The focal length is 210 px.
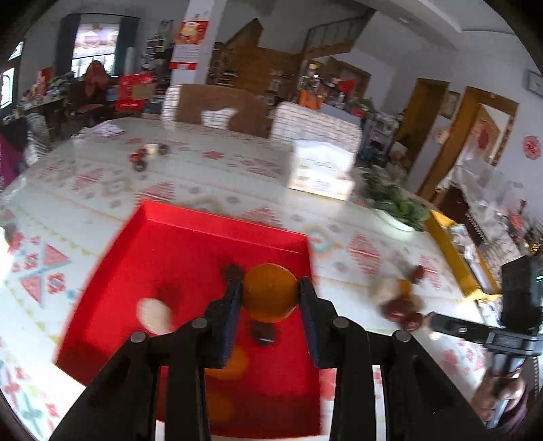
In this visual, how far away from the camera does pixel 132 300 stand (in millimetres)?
173

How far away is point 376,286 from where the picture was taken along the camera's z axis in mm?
257

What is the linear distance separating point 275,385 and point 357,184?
0.548 meters

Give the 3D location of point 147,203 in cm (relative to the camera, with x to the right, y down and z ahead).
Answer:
(-16.7, -3.4, 24.6)

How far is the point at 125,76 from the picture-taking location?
4.989 ft

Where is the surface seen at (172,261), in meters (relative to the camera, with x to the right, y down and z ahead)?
(-0.116, 0.039, 0.226)

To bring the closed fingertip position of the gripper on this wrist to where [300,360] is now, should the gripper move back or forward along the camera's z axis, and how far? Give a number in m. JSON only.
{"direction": "forward", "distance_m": 0.046}

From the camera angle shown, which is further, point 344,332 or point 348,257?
point 348,257

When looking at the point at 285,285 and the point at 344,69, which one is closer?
the point at 285,285

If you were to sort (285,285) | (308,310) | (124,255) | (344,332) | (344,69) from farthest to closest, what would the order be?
(344,69) → (124,255) → (285,285) → (308,310) → (344,332)

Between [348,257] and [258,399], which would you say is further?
[348,257]

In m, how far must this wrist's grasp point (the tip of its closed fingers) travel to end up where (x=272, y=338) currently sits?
0.078

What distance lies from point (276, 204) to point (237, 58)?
4012mm

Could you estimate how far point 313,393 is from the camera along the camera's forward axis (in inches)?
5.62

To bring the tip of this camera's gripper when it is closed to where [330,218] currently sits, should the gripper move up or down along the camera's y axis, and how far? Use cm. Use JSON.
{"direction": "up", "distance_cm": 5.4}

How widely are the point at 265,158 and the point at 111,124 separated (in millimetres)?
600

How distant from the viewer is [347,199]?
464 millimetres

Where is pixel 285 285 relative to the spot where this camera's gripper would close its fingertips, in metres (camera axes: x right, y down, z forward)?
(0.009, -0.002, -0.015)

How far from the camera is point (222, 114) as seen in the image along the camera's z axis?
76.6 centimetres

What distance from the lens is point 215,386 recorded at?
13.9 cm

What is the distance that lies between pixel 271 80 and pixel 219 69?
0.954 m

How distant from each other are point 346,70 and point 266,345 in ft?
16.258

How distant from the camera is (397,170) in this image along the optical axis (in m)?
2.919

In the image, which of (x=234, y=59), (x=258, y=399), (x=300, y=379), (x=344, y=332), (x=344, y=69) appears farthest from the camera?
(x=344, y=69)

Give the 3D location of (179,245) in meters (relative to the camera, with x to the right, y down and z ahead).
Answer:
(-0.116, 0.021, 0.245)

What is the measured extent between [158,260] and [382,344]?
0.236m

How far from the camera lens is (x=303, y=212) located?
0.374 meters
